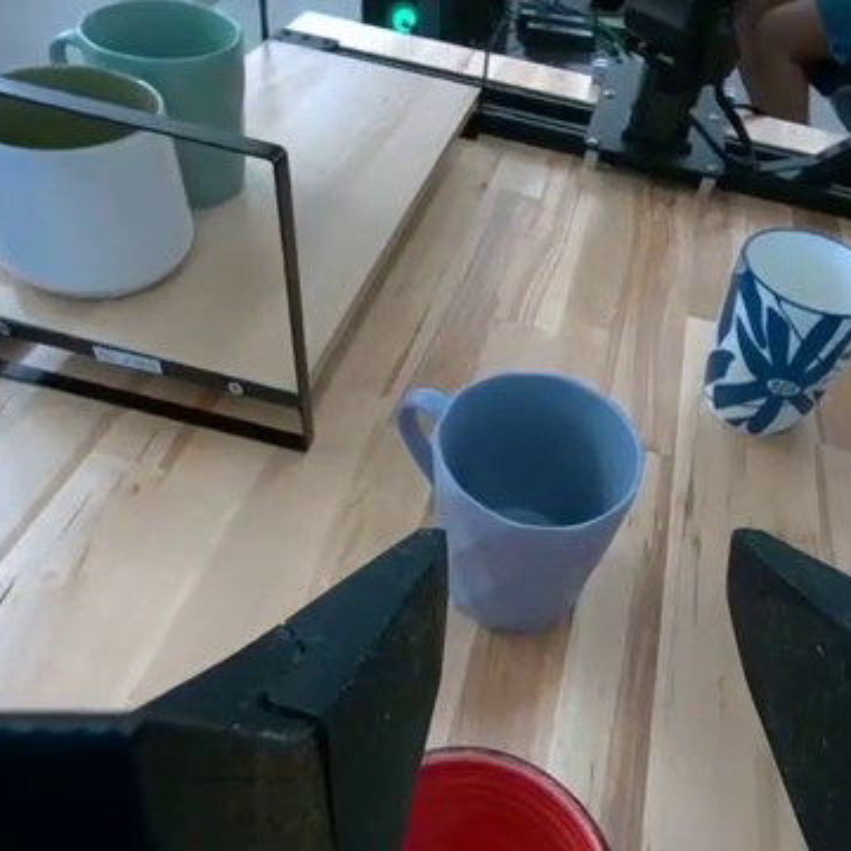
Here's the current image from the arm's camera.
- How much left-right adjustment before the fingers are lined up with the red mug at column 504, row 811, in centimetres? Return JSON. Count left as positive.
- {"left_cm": 1.8}
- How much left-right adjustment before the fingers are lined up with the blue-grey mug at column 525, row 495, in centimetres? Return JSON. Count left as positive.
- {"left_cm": 1.3}
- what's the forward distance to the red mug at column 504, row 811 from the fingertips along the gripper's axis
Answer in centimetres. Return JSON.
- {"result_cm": 8.9}
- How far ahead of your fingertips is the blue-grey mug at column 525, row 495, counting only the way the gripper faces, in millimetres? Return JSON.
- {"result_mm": 264}
